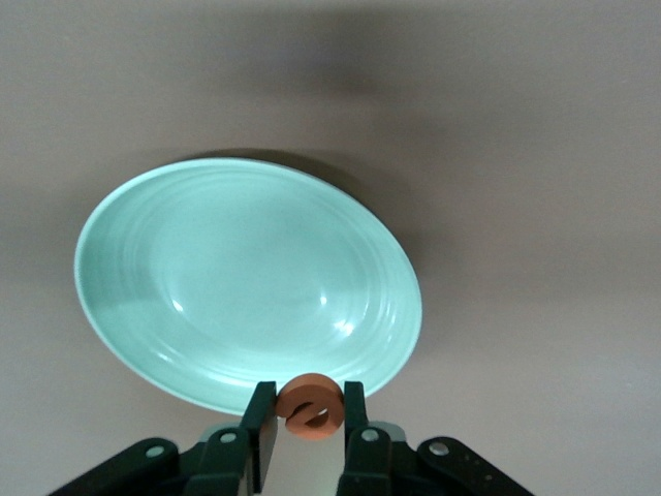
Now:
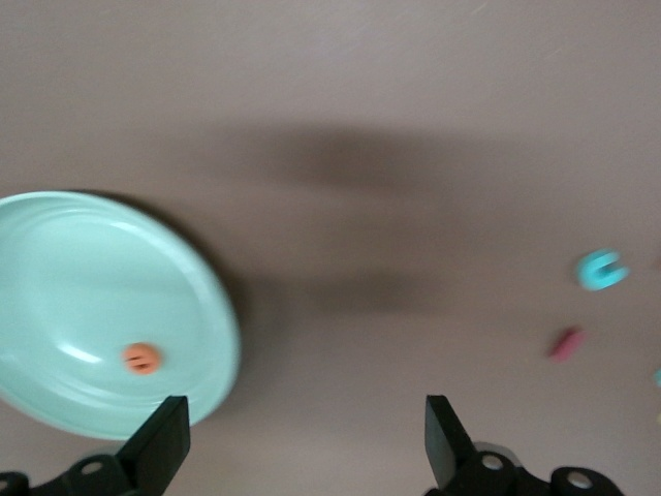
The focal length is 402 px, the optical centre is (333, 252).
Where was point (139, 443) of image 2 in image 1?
on the gripper
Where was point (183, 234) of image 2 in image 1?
[348, 191]
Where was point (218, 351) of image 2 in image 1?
[390, 325]
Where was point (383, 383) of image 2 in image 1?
[568, 340]
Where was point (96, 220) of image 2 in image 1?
[240, 185]
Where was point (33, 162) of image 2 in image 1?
[154, 118]
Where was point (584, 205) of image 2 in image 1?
out of view
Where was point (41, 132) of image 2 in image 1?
[162, 75]
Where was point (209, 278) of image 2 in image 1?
[391, 245]
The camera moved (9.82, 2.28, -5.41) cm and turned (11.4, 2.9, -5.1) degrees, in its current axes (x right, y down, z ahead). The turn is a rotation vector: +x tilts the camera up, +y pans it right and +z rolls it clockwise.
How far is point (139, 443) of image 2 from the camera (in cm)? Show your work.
In image 1: it moves with the camera, so can't triangulate
Estimated depth ≈ 11.6 cm
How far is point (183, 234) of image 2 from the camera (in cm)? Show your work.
In image 1: (348, 191)
Lens distortion: small
Without the rotation = (348, 191) rotated by (-11.4, -2.9, 5.1) degrees = (329, 272)
Shift in x = 329 − 183 = 146 px
Pixels from centre = 329 − 333 = -4 px
Depth = (focal length × move right − pixels from centre × move ahead) / shift = (402 × 9.82 − (-4) × (-5.41)) / 146 = (3947.64 − 21.64) / 146 = 3926 / 146 = 26.9 cm
